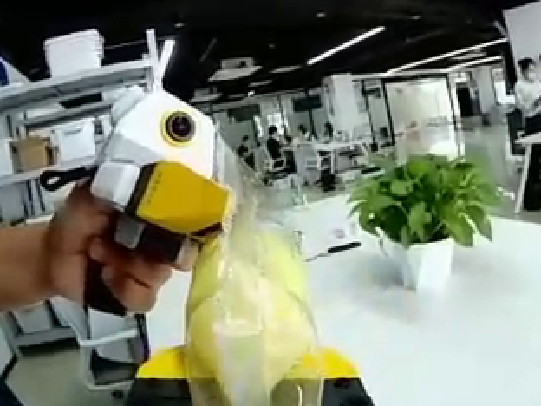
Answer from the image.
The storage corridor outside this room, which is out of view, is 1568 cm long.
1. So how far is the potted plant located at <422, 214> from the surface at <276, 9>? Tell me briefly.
It comes to 13.3ft.
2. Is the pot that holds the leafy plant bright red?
No, the pot is white.
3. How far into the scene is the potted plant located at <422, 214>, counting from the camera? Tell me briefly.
Close to 2.3ft.
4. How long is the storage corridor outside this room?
The storage corridor is 1568 cm long.
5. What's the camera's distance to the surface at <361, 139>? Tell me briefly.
It's roughly 18.9ft from the lens.
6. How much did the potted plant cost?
I can't tell from the photo.
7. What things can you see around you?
A hand holding a white and yellow device, a clear plastic bag with something yellow, a potted plant, white tables, shelves, ceiling lights and people.
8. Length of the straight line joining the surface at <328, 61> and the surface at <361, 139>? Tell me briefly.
4.6ft or so.
